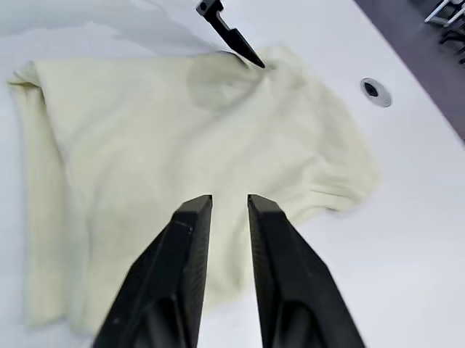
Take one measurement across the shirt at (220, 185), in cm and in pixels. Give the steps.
Actual size ≈ 35.8 cm
Endpoints: (26, 200), (377, 174)
Size in the image = √((377 − 26)² + (200 − 174)²) = 352 px
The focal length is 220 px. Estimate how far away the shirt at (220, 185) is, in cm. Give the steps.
Distance = focal length × actual size ÷ size in the image = 220 × 35.8 ÷ 352 = 22.4 cm
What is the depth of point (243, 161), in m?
0.23
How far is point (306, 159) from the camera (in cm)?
25.2
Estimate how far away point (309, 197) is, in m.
0.23
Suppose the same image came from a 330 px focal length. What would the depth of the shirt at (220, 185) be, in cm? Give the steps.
Distance = focal length × actual size ÷ size in the image = 330 × 35.8 ÷ 352 = 33.6 cm
